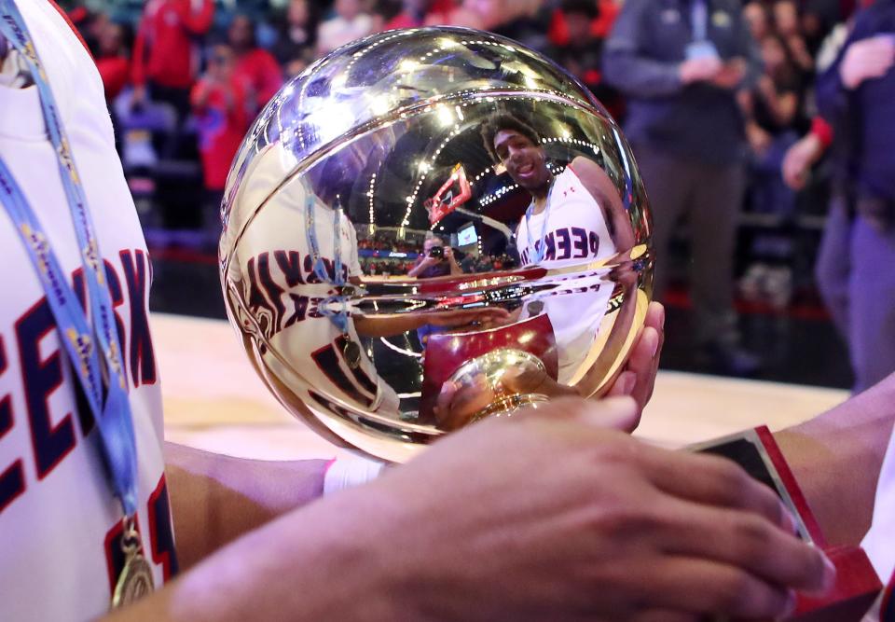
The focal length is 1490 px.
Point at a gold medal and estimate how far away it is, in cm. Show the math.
Pixel: (132, 571)
Opposite edges: (130, 603), (132, 521)
Size in pixels = sqrt((132 - 130)^2 + (603 - 521)^2) = 82 px
Actual size ≈ 5.0 cm
Distance = focal length * actual size / size in pixels = 1490 * 5.0 / 82 = 90.9 cm
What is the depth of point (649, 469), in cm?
70.0
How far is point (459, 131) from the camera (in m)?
0.863
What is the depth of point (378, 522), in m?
0.692
